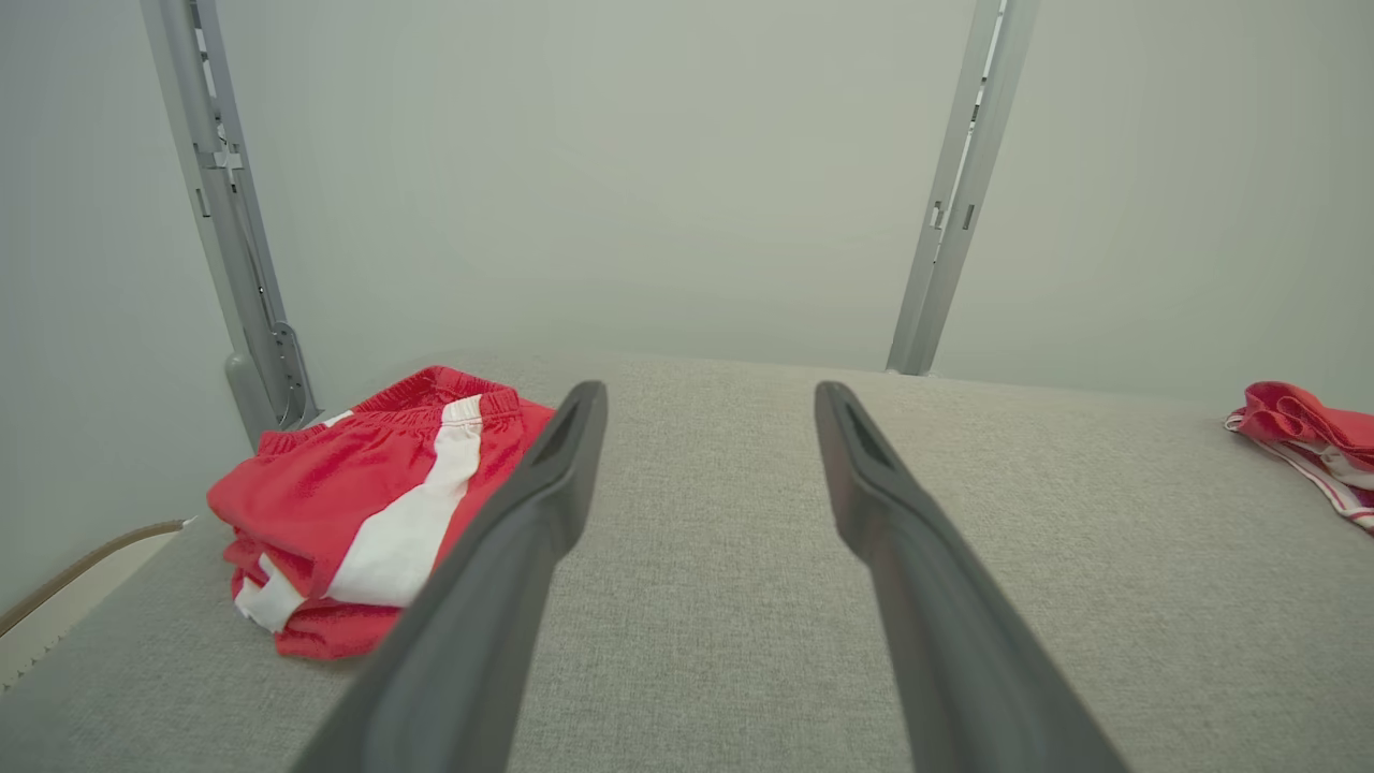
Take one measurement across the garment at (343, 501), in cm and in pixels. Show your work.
Real size ≈ 18.4 cm
Opposite edges: (253, 619), (447, 368)
Apparent size = sqrt((447 - 253)^2 + (619 - 368)^2) = 317 px
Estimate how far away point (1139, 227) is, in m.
0.73
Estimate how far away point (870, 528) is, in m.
0.08
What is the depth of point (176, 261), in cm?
58.7
